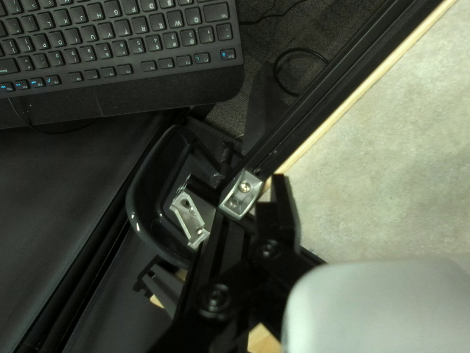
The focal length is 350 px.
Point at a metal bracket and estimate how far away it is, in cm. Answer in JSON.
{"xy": [244, 188], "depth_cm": 26.2}
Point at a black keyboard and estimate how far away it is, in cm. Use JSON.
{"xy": [14, 48], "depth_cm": 38.7}
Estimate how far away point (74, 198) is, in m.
0.677
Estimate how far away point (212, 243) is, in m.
0.230
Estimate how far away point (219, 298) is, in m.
0.095
